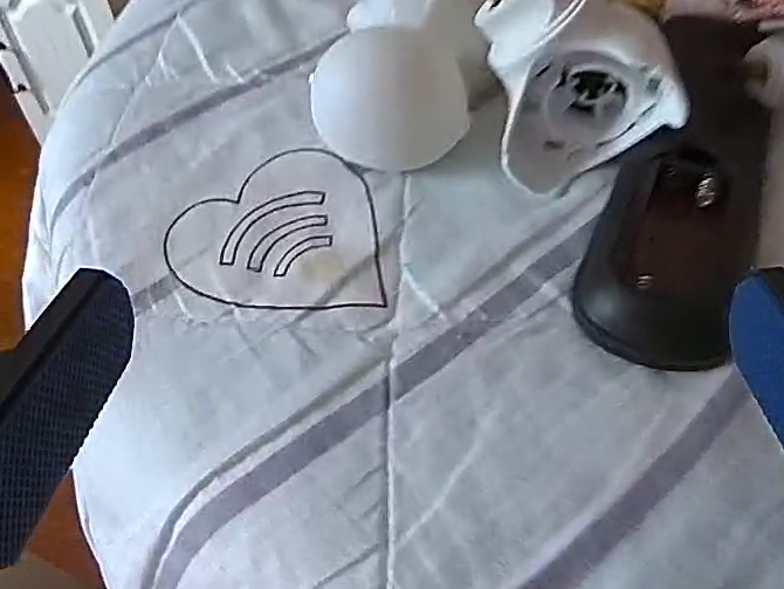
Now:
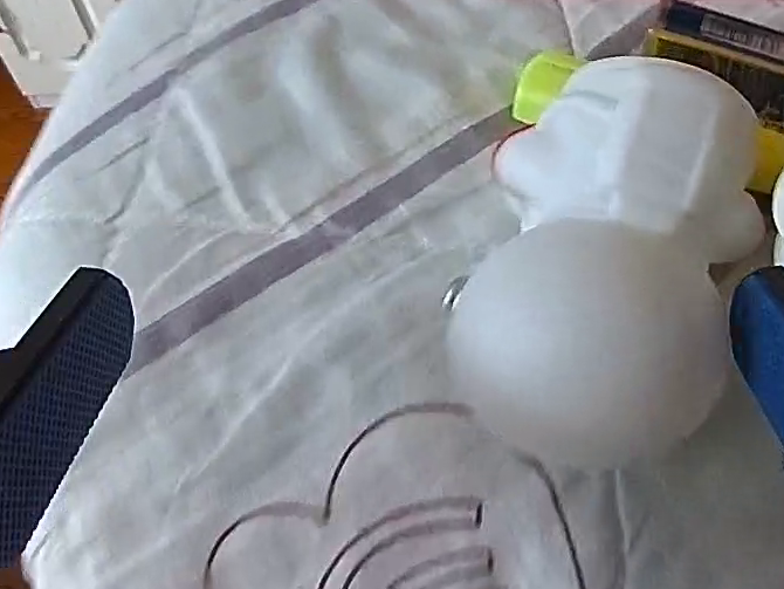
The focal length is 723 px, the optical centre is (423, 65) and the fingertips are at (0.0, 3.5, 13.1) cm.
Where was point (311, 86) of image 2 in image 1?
[259, 13]
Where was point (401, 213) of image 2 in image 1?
[302, 68]
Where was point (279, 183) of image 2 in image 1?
[234, 59]
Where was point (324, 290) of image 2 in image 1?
[253, 103]
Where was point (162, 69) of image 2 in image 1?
[169, 13]
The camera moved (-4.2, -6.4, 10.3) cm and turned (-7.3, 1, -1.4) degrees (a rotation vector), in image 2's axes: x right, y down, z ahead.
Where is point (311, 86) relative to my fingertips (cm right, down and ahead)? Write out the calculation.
Same point in image 1: (259, 13)
Lens distortion: small
Without the rotation = (259, 13) rotated by (7.3, -1, 1.4) degrees = (245, -86)
Parallax in y = -86 - 86 = -172 px
Pixels from centre = -86 - 65 = -151 px
Depth = (focal length × move down - pixels from centre × move ahead) / parallax = (723 × (-6.4) - (-151) × 10.3) / (-172) = (-4627.2 - (-1555.3)) / (-172) = -3071.9 / (-172) = 17.9 cm
Right of the camera = (x - centre x) × depth / focal length = (311 - 423) × 17.9 / 723 = -2.8 cm
Down from the camera = (y - centre y) × depth / focal length = (86 - 65) × 17.9 / 723 = 0.5 cm
Offset = (right, down, depth) - fingertips = (-2.8, 0.5, 17.9) - (0.0, 3.5, 13.1) = (-2.8, -3.0, 4.8) cm
Would closing now pinch that exact spot? no
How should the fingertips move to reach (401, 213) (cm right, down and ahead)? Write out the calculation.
Same point in image 1: (302, 68)
Lens distortion: small
Without the rotation = (302, 68) rotated by (7.3, -1, 1.4) degrees = (289, -28)
Parallax in y = -28 - 213 = -241 px
Pixels from centre = -28 - 65 = -93 px
Depth = (focal length × move down - pixels from centre × move ahead) / parallax = (723 × (-6.4) - (-93) × 10.3) / (-241) = (-4627.2 - (-957.9)) / (-241) = -3669.3 / (-241) = 15.2 cm
Right of the camera = (x - centre x) × depth / focal length = (401 - 423) × 15.2 / 723 = -0.5 cm
Down from the camera = (y - centre y) × depth / focal length = (213 - 65) × 15.2 / 723 = 3.1 cm
Offset = (right, down, depth) - fingertips = (-0.5, 3.1, 15.2) - (0.0, 3.5, 13.1) = (-0.5, -0.4, 2.1) cm
Would closing now pinch that exact spot? no
